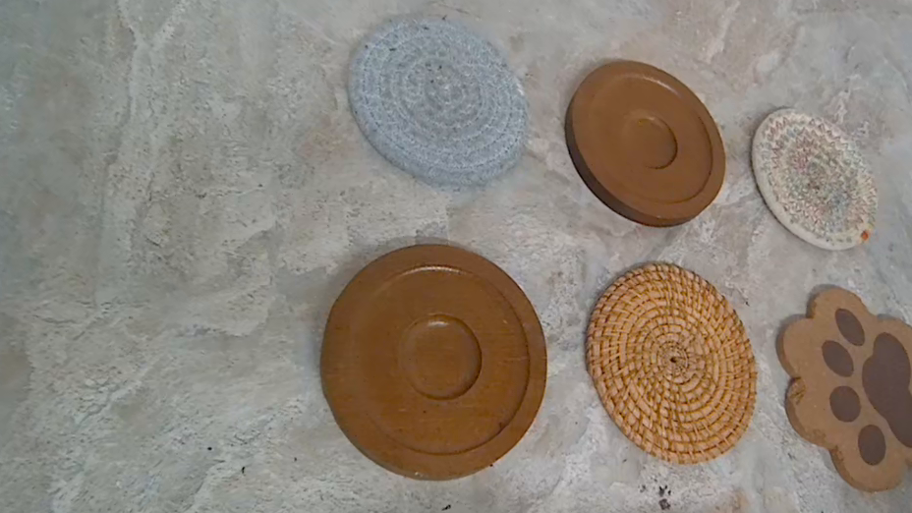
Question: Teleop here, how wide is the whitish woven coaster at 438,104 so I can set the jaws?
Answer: 4.0 inches.

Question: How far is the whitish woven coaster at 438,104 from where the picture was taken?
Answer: 15.1 inches.

